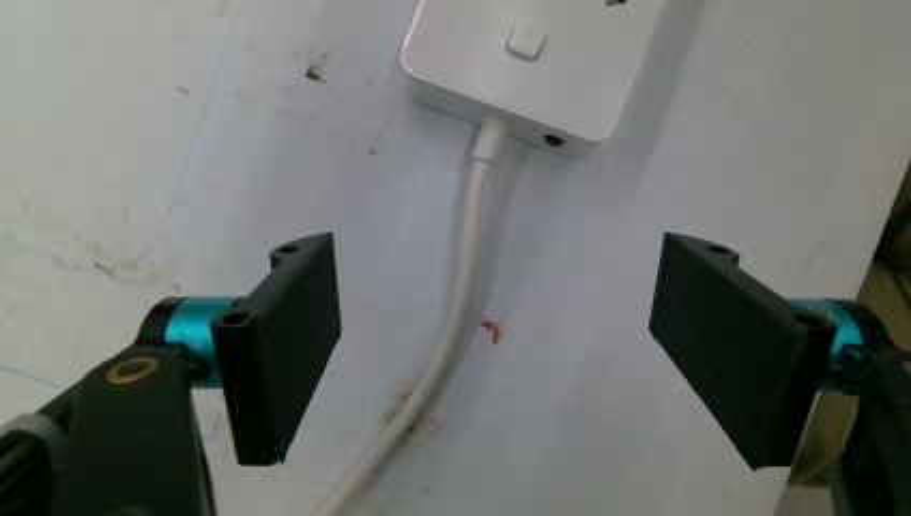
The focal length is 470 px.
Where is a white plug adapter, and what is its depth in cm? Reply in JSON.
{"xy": [529, 61], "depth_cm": 17.3}
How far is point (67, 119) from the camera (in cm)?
20.5
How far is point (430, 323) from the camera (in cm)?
20.3
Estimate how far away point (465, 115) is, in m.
0.195
